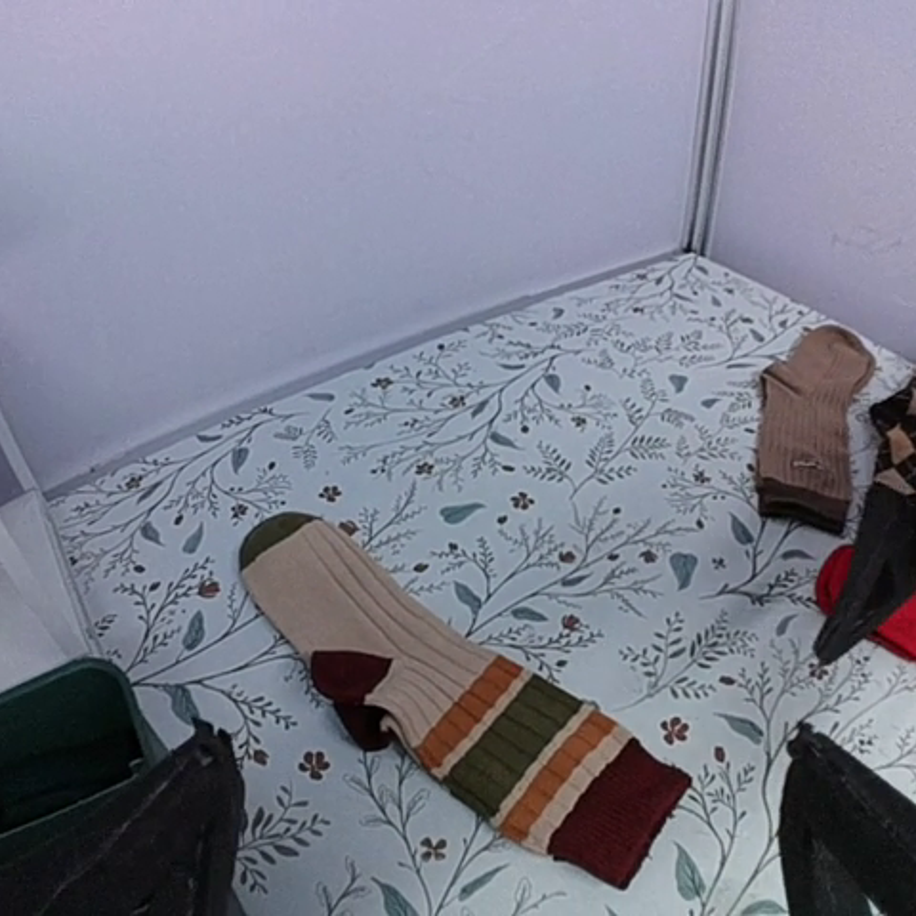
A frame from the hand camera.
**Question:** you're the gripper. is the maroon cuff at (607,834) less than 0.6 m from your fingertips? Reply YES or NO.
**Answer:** YES

